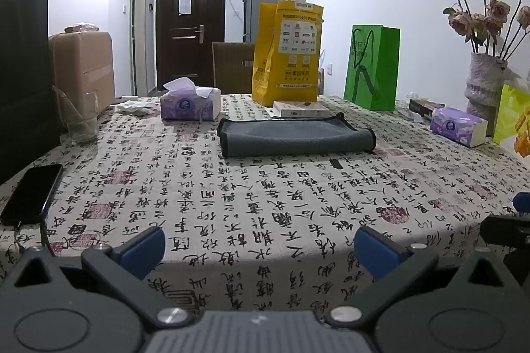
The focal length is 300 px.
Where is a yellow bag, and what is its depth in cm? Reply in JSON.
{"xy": [289, 35], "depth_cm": 75.2}
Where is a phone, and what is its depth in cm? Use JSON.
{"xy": [28, 204], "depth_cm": 30.6}
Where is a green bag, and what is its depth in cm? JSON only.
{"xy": [373, 60], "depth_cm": 82.4}
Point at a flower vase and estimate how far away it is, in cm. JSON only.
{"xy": [486, 78], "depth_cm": 64.0}
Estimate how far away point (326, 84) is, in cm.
232.8
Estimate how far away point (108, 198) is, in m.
0.36
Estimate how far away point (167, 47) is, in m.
4.51
